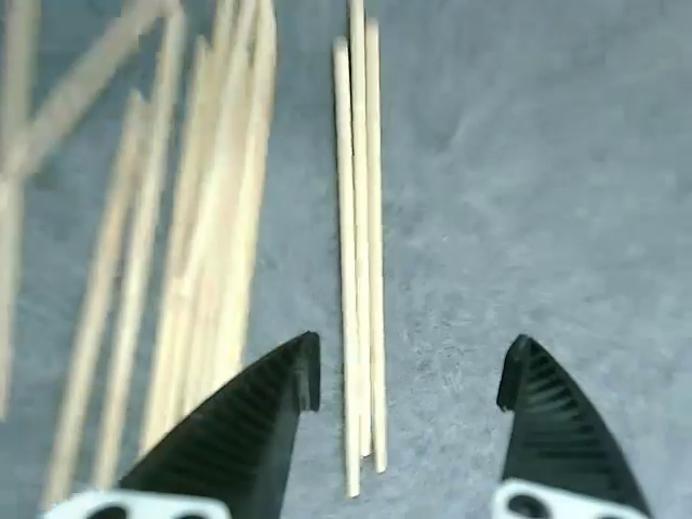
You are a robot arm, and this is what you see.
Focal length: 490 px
A string stretched from the spot at pixel <356, 331> to the spot at pixel <281, 403> would measure 11.5 centimeters.
In this image, the depth of the spot at pixel <356, 331> is roughly 21.8 centimeters.
The 3D distance between the spot at pixel <389, 124> and the spot at pixel <474, 307> comes to 9.2 centimeters.
Between the spot at pixel <434, 171> and the spot at pixel <281, 403>, the one more in the foreground is the spot at pixel <281, 403>.
In this image, the depth of the spot at pixel <474, 307> is roughly 22.7 centimeters.
